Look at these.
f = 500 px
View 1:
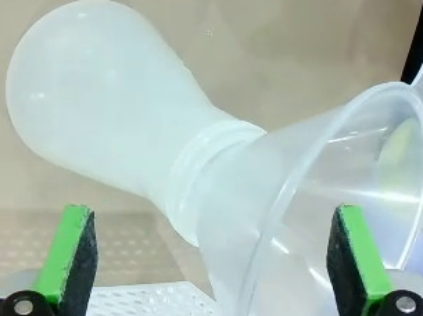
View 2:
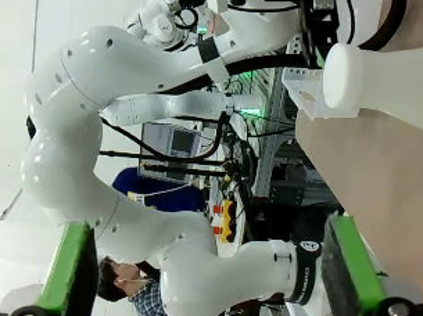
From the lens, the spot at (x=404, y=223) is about 57 centimetres away.
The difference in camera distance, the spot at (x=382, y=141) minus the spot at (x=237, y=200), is -151 centimetres.
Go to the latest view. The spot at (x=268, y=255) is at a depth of 92 centimetres.
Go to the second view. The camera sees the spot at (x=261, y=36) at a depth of 59 centimetres.
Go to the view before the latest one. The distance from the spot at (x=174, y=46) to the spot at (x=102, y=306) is 19 centimetres.
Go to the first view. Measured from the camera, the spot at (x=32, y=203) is 31 centimetres away.
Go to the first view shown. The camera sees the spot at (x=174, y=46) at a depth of 33 centimetres.
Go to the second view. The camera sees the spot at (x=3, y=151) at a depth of 428 centimetres.
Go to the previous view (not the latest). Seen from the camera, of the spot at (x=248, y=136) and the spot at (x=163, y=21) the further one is the spot at (x=163, y=21).
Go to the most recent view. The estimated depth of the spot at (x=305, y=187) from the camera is 216 centimetres.
